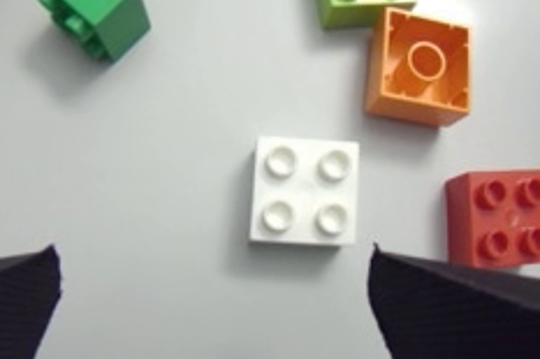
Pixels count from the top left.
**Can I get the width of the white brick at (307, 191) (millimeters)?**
32

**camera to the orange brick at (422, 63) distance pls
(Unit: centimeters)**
16.7

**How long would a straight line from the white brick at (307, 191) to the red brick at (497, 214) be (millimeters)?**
64

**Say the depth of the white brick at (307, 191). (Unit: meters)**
0.154

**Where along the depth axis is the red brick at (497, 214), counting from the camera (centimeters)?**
14.9

